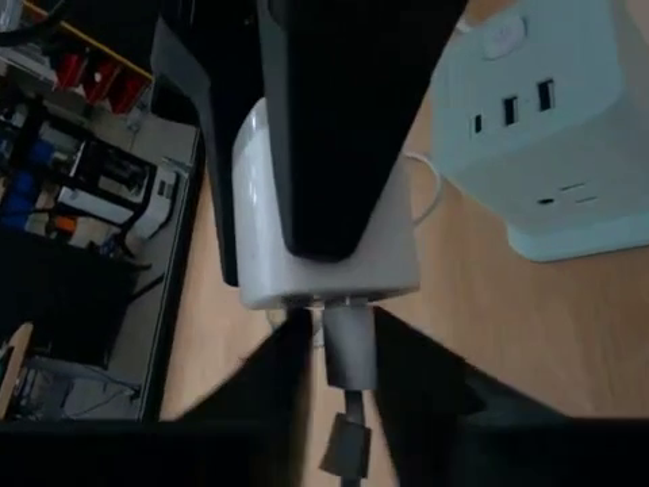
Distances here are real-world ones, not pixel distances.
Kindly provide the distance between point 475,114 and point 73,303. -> 136.2 inches.
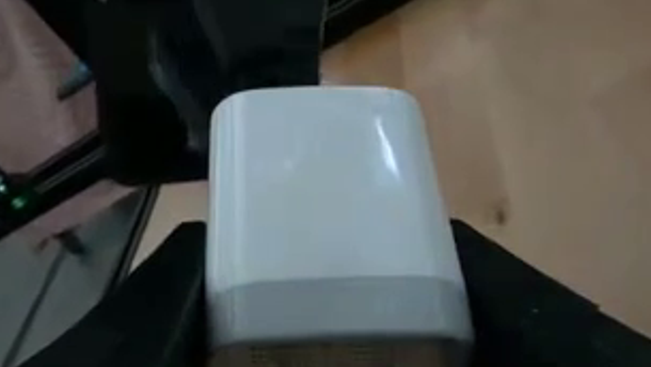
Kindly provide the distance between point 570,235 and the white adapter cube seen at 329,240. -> 7.5 inches.
